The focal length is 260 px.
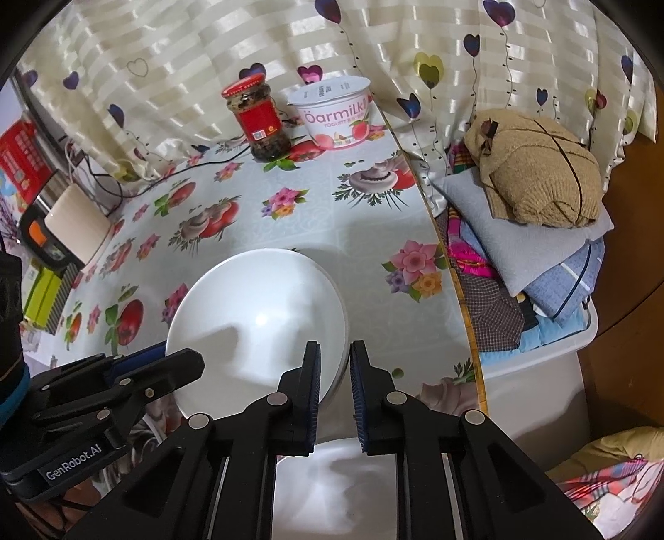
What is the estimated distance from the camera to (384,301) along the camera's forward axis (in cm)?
19.1

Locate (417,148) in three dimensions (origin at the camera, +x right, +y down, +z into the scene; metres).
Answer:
(0.164, -0.256, 0.420)

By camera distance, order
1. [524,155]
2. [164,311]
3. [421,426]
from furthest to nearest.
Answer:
[524,155] → [164,311] → [421,426]

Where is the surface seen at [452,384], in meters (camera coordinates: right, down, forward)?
(0.080, 0.066, 0.145)

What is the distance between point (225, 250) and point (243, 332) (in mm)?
136

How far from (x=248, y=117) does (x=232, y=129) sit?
7.71 inches

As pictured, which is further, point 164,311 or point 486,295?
point 486,295

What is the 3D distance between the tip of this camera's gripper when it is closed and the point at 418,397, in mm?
72

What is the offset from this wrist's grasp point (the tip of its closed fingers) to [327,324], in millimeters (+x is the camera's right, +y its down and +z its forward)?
(-3, -12, 19)

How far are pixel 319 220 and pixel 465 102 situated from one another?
1.283 ft

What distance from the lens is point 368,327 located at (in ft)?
0.60

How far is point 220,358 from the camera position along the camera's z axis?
0.16m

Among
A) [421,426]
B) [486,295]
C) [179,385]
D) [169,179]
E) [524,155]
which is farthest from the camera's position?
[169,179]

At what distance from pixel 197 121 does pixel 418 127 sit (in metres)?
0.43

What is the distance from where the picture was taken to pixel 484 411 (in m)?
0.12

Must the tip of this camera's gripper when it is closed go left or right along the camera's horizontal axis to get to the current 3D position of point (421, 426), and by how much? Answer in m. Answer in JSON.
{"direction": "right", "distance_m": 0.026}

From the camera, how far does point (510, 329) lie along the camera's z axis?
39.4cm

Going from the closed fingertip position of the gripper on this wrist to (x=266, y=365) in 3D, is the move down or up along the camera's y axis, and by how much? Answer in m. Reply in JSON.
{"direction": "down", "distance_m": 0.021}

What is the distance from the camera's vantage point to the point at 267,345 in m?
0.17

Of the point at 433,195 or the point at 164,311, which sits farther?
the point at 433,195

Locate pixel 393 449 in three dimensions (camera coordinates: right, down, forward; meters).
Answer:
(0.020, 0.052, 0.067)

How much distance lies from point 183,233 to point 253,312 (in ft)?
0.76

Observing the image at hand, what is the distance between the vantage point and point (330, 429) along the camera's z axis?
15.3 centimetres

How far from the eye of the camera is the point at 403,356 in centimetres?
16.6

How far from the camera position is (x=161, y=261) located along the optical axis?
299mm

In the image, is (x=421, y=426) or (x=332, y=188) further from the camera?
(x=332, y=188)

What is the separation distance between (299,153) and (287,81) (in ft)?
0.52
